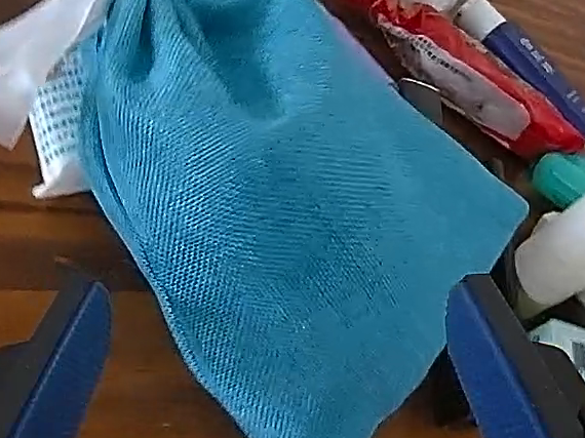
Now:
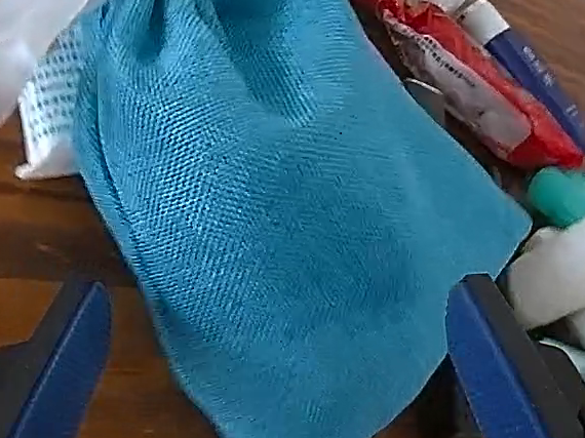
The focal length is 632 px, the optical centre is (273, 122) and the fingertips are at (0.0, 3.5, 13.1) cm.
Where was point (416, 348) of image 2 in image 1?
[413, 342]
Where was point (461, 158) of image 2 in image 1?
[455, 153]
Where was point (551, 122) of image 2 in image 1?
[551, 109]
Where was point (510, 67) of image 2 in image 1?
[508, 59]
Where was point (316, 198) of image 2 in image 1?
[303, 195]
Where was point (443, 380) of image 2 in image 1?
[444, 372]
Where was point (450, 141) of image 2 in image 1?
[442, 136]
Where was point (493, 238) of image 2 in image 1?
[488, 231]
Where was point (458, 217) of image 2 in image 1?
[453, 214]
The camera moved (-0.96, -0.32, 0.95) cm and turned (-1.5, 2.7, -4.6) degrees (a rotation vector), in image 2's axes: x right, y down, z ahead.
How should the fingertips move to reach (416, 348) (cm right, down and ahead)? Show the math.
In image 1: (413, 342)
Lens distortion: significant, but it mostly cancels in the depth
Corrected for the turn = (413, 342) rotated by (1.5, -2.7, 4.6) degrees = (364, 331)
Disparity in x = 364 - 416 = -52 px
Pixels from centre = 364 - 273 = 91 px
Depth = (focal length * move right - pixels from centre * move ahead) / disparity = (632 * (-0.96) - 91 * 0.95) / (-52) = (-606.72 - 86.45) / (-52) = -693.17 / (-52) = 13.3 cm
Right of the camera ~ 3.2 cm
Down from the camera ~ 5.1 cm
From the fingertips = (right, down, depth) - fingertips = (3.2, 5.1, 13.3) - (0.0, 3.5, 13.1) = (3.2, 1.6, 0.2) cm
Between the fingers? maybe
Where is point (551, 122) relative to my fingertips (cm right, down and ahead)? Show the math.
In image 1: (551, 109)
Lens distortion: significant, but it mostly cancels in the depth
Corrected for the turn = (551, 109) rotated by (1.5, -2.7, 4.6) degrees = (517, 114)
Disparity in x = 517 - 551 = -34 px
Pixels from centre = 517 - 273 = 244 px
Depth = (focal length * move right - pixels from centre * move ahead) / disparity = (632 * (-0.96) - 244 * 0.95) / (-34) = (-606.72 - 231.8) / (-34) = -838.52 / (-34) = 24.7 cm
Right of the camera ~ 11.7 cm
Down from the camera ~ 0.0 cm
From the fingertips = (right, down, depth) - fingertips = (11.7, 0.0, 24.7) - (0.0, 3.5, 13.1) = (11.7, -3.5, 11.6) cm
Between the fingers? no
